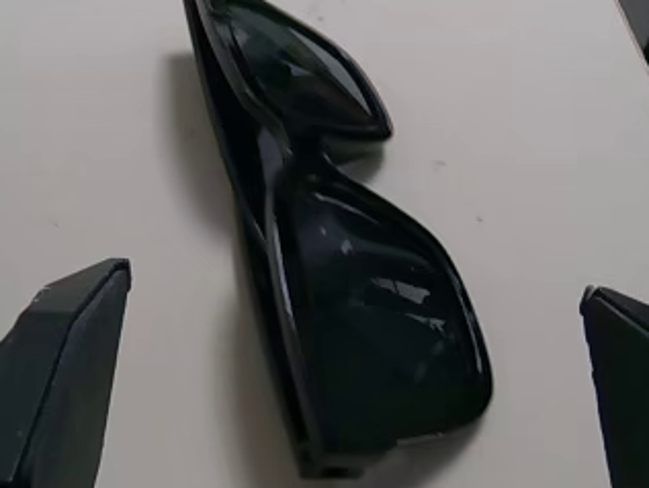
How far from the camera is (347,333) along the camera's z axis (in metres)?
0.166

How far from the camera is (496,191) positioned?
229mm

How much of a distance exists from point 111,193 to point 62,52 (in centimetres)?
5.8

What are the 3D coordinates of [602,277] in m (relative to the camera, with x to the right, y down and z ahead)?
(0.073, 0.009, 0.215)

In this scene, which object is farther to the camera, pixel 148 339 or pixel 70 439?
pixel 148 339

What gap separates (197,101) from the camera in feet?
0.753

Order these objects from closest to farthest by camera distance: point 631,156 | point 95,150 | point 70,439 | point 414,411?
point 70,439 → point 414,411 → point 95,150 → point 631,156

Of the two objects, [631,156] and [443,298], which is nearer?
[443,298]

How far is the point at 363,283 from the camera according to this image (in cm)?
17.6

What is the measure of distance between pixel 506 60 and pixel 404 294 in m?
0.122

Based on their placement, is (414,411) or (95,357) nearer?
(95,357)

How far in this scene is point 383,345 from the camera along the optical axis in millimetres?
169

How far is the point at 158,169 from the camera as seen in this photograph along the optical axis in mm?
210

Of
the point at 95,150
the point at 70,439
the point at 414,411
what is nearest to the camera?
the point at 70,439

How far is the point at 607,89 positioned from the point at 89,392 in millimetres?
219

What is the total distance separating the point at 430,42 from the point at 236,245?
0.369 feet

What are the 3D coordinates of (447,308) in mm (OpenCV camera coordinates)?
(28, 15, 185)

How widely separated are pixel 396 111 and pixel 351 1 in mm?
56

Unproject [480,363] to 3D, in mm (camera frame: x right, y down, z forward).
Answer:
(34, 27, 181)

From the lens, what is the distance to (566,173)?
0.785 feet

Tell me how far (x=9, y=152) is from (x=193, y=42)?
0.194 feet

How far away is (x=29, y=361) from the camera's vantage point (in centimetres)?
9.2

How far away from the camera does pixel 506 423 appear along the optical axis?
0.593 feet
